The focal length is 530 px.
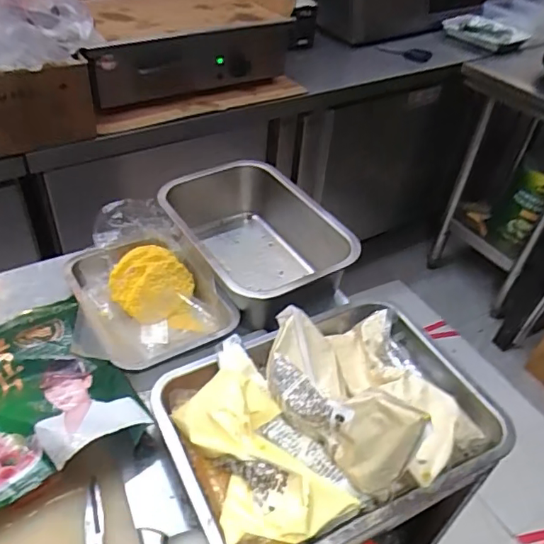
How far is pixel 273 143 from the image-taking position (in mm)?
1338

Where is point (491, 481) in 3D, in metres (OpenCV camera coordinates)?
(0.558, 0.533, 1.346)

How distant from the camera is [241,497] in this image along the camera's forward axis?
52.3cm

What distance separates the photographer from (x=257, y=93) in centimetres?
127.7

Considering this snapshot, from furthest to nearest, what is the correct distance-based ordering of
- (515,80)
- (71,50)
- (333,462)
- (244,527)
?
1. (515,80)
2. (71,50)
3. (333,462)
4. (244,527)

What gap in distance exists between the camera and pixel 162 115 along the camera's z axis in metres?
1.143

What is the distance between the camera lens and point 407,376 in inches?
24.77

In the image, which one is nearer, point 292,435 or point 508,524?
point 292,435

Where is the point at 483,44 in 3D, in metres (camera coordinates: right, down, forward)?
(0.566, -0.607, 1.490)

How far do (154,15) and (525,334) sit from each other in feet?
4.450

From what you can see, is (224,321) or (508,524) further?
(508,524)

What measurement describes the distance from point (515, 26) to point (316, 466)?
4.716 feet

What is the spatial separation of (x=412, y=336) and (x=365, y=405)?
238mm

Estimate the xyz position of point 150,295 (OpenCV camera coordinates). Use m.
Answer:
(-0.173, 0.033, 0.746)

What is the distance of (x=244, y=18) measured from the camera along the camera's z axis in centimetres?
119.5

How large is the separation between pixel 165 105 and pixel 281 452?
86.3cm

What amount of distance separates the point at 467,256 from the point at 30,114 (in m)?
1.421

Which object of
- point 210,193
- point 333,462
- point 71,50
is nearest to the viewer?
point 333,462

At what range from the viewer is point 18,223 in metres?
1.259

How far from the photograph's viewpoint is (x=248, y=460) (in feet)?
1.671

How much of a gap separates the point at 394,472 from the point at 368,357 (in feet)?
0.535

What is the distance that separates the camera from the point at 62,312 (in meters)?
0.720
